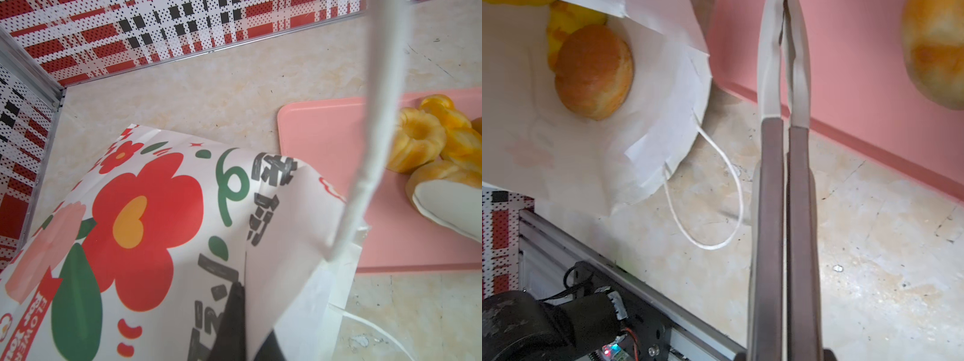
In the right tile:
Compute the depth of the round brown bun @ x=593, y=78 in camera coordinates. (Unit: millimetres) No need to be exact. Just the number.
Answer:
337
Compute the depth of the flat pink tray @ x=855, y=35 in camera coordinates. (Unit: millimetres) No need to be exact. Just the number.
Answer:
205
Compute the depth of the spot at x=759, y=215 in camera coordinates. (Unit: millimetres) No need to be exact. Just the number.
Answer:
81
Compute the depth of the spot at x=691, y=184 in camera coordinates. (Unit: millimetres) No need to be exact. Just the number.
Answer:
324
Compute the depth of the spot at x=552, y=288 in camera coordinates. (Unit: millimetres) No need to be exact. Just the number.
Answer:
540
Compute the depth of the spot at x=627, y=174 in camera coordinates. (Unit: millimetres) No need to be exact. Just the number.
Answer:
330
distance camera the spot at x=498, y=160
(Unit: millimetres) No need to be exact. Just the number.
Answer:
285
